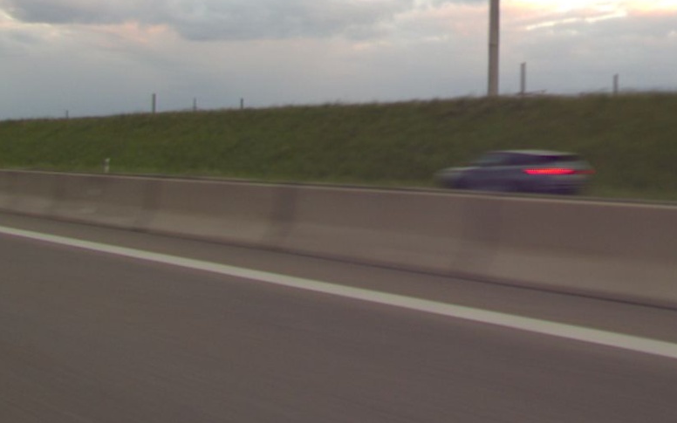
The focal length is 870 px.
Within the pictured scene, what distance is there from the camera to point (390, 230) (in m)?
9.78

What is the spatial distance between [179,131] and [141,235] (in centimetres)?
5335

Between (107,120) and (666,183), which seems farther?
(107,120)

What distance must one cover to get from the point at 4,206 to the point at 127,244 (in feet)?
22.5

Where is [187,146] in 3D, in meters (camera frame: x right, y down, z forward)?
(-9.87, -4.34, 61.43)

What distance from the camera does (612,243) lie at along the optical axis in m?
7.44

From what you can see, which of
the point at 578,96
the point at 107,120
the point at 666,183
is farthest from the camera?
the point at 107,120

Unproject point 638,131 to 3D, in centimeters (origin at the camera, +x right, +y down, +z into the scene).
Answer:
(1220, -310, 3408)

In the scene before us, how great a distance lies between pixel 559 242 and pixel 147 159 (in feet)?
189

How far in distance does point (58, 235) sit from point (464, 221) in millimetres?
8020

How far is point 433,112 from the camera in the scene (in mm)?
46533

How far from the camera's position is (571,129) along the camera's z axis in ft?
122

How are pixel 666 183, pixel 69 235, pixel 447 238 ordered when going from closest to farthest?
pixel 447 238 < pixel 69 235 < pixel 666 183

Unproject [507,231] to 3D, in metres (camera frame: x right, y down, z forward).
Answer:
(1.65, 0.20, 8.44)

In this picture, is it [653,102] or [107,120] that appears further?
[107,120]

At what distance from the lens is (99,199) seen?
15.7 meters

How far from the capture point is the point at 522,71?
215 feet

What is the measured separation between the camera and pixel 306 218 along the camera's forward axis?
1104cm

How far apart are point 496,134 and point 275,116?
22.2 meters

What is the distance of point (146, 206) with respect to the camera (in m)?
14.4

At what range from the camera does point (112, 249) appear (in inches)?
493

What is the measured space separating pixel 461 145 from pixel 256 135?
19.2 meters

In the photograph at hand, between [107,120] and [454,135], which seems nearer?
[454,135]
